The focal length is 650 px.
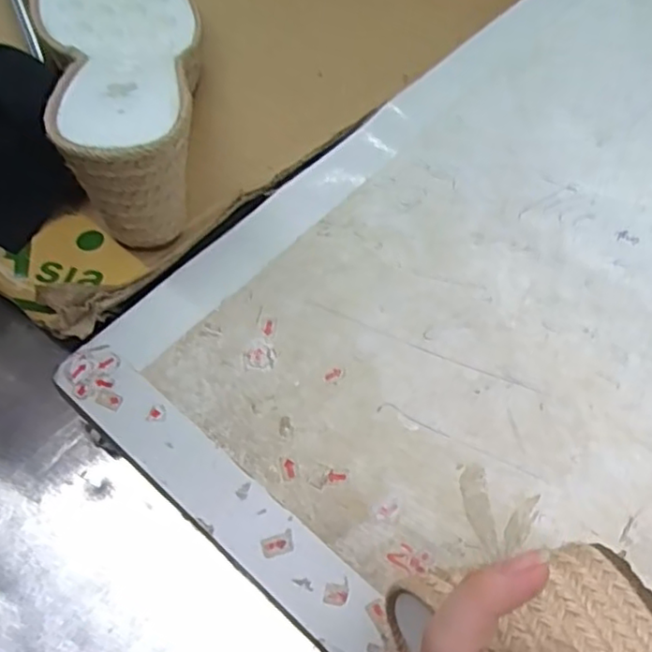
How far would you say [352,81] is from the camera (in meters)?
0.393

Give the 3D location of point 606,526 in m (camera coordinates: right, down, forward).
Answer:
(0.106, 0.076, 0.237)

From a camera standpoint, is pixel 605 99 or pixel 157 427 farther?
pixel 605 99

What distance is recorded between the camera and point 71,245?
0.308 meters

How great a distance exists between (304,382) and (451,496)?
7.7 centimetres

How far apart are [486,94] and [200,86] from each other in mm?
158

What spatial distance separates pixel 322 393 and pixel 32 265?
0.147 m

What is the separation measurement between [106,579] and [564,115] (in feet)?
1.046

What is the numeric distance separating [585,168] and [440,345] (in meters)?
0.131

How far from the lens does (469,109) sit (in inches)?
14.06

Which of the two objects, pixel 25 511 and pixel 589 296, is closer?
pixel 25 511

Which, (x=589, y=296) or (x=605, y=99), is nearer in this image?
(x=589, y=296)

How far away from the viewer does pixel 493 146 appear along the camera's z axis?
0.343 m

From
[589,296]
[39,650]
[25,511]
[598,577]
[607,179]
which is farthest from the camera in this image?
[607,179]

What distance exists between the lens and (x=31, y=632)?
24.0 centimetres

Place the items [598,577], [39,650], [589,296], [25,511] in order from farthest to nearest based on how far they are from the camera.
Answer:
[589,296]
[25,511]
[39,650]
[598,577]

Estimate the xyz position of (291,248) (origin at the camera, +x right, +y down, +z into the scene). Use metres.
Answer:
(-0.016, -0.036, 0.312)

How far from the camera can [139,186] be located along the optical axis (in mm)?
263

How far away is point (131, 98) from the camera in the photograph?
0.277m

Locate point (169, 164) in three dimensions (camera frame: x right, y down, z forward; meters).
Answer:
(-0.061, -0.063, 0.261)

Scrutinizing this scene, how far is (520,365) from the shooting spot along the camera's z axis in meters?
0.275

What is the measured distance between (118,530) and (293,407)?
8.7 cm

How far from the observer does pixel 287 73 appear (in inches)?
15.28
